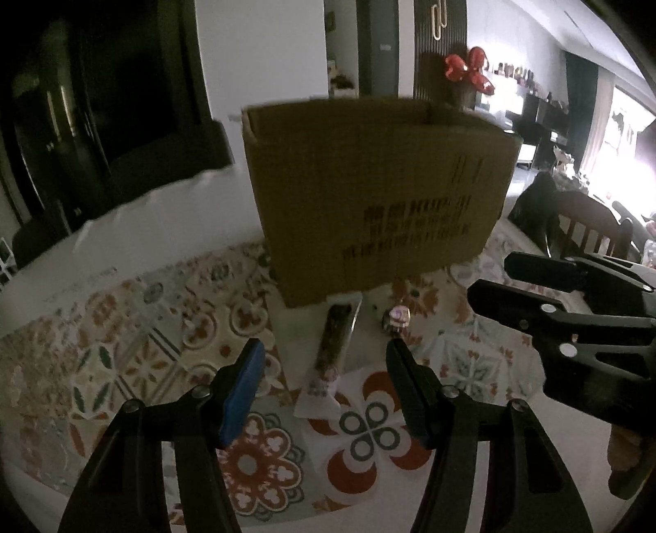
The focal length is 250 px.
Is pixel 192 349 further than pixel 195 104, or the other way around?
pixel 195 104

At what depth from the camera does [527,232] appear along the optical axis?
0.354 metres

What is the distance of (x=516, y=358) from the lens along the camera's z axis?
0.575 feet

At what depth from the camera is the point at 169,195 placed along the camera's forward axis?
0.422m

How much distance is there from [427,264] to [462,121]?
17.4 cm

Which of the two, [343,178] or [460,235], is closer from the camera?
[343,178]

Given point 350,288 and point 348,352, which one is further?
point 350,288

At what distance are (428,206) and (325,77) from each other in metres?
1.243

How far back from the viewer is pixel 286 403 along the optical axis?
171mm

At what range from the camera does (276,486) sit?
127 millimetres

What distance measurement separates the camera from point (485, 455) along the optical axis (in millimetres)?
127

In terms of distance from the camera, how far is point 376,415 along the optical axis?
0.161m

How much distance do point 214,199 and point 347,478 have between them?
1.392ft

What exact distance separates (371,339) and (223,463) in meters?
0.156

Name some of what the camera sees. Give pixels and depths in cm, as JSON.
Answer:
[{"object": "table", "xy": [184, 222], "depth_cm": 34.7}, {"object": "small round wrapped candy", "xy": [397, 316], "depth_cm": 19.9}, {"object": "floral tablecloth", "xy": [135, 340], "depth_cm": 20.7}, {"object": "long dark snack bar", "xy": [331, 353], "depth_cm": 18.0}, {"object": "open cardboard box", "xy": [376, 192], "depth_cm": 15.7}]

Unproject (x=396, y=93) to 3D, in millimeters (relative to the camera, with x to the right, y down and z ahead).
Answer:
(757, -1972, 2069)

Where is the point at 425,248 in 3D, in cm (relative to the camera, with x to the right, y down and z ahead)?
(9.1, -2.8, 21.7)

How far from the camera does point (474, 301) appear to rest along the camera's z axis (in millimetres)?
112
